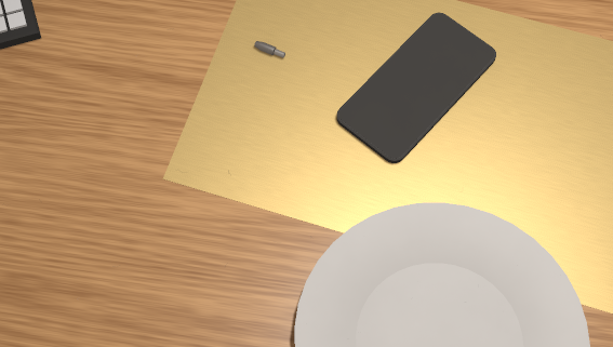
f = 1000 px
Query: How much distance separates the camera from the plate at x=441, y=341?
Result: Around 84.5cm
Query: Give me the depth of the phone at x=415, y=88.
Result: Around 94.4cm
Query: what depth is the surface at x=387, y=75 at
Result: Around 95.0cm
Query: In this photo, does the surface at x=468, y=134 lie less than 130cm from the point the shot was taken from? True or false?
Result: True
